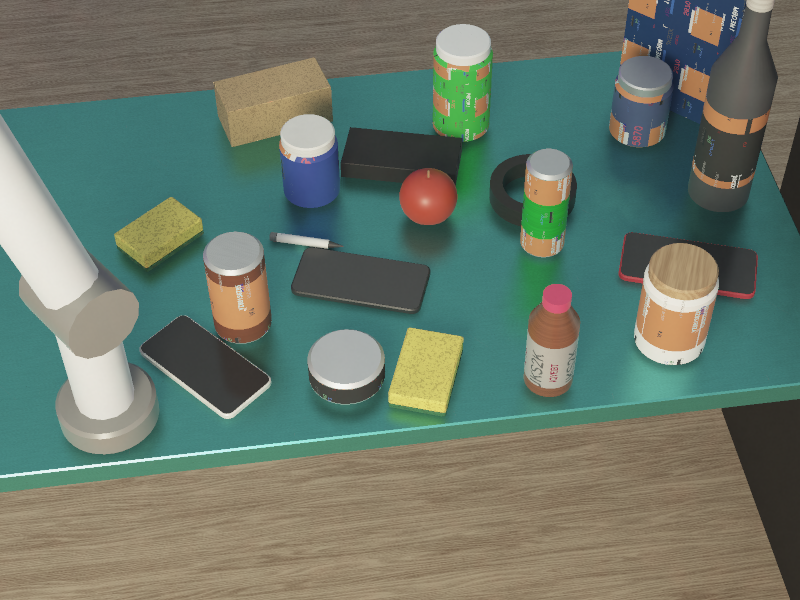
So is the surface at column 453, row 201 further from the camera than 4 metres, would you say?
=> No
Please tell me the depth of the can at pixel column 346, row 366 as seen from the camera. Measure in metres.
=> ~1.53 metres
What is the distance between the camera and the jar at pixel column 676, row 303 in metres?
=> ~1.49 metres
What depth would a depth sensor at the camera report for the surface at column 705, row 341 in metres?
=> ~1.57 metres
Tell me how far into the scene the sponge at pixel column 159, row 234 sits, measured from the camera. Measure in metres.
=> ~1.68 metres
Calculate the distance from the jar at pixel column 676, row 303 to the sponge at pixel column 159, row 234. Measure in metres.
=> ~0.62 metres
The surface at column 118, row 410: more than 2 metres from the lens or not?
=> No
